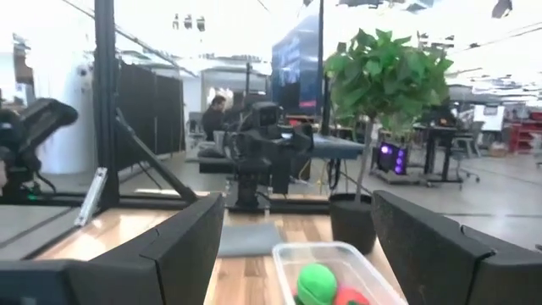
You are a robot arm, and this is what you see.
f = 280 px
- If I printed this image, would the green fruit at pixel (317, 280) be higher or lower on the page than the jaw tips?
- Lower.
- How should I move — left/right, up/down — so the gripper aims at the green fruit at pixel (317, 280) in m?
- Right: 0.04 metres; down: 0.21 metres.
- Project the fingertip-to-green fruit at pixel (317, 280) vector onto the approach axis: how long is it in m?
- 0.16 metres.
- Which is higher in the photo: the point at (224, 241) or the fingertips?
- The fingertips.
